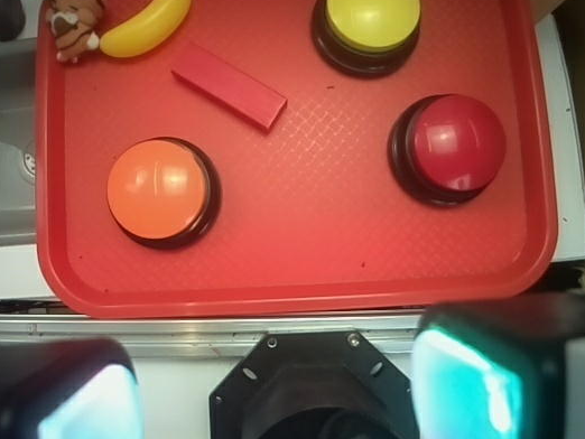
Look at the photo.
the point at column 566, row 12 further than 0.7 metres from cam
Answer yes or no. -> no
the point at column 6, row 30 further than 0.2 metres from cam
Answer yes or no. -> yes
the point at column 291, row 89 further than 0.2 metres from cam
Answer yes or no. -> yes
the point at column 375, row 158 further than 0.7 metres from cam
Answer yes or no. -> no
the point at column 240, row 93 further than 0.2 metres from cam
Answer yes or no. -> yes
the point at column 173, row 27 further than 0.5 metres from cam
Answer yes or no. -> no
